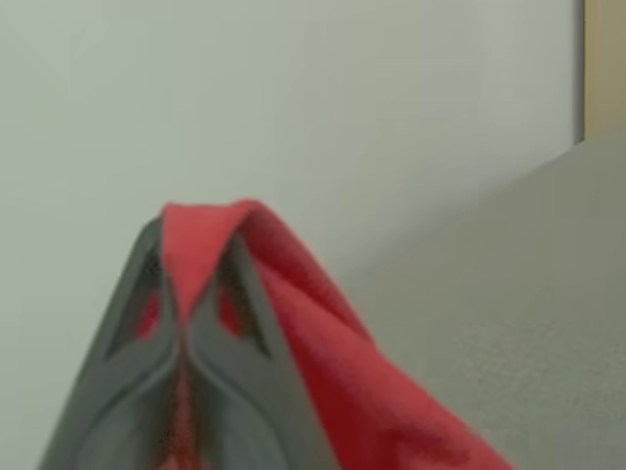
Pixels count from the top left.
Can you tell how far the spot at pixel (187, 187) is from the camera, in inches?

roughly 30.1 in

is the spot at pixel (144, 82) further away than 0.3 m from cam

yep

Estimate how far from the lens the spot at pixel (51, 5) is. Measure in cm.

roughly 61.9 cm

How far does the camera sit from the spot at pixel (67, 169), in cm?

roughly 64.9 cm

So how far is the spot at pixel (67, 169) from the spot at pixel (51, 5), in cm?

roughly 13.9 cm

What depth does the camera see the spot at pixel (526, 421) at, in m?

roughly 0.558 m

